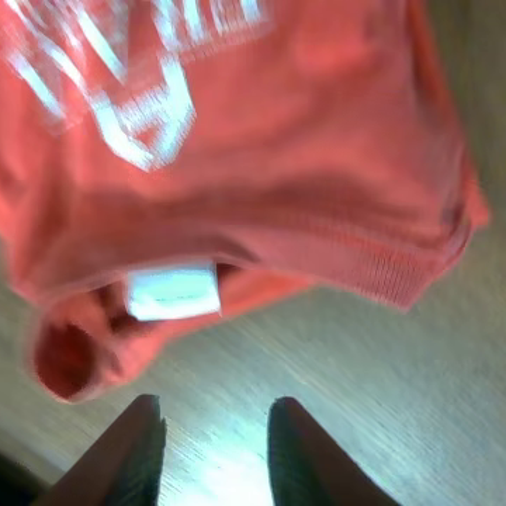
- required vertical gripper shift to the orange-red cloth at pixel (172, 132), wrist frame: Up: 4 cm.
- forward reach from the jaw tips to the white care label at pixel (172, 293): 7 cm.
- the orange-red cloth approach depth from the jaw tips: 9 cm.
- the white care label at pixel (172, 293) lateral side relative to the gripper: Left.
